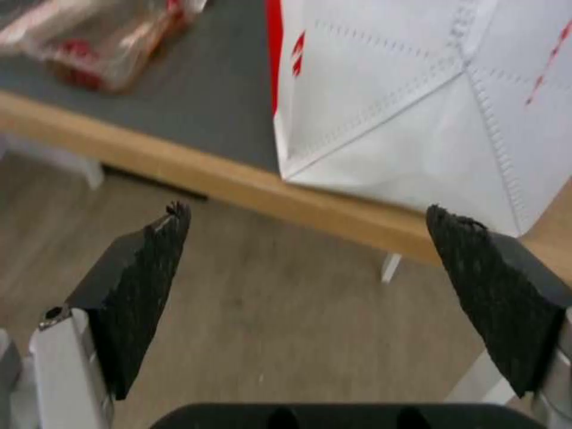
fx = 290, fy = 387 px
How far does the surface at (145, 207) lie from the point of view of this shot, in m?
About 1.318 metres from the camera.

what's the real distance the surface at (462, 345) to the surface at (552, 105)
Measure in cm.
It's about 121.8 centimetres.

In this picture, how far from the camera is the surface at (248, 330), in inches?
42.7 inches from the camera.

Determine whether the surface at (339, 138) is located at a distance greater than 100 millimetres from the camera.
yes

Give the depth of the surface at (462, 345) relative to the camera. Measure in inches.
46.1 inches, roughly.

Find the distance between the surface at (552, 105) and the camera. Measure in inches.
I'd estimate 7.0 inches.

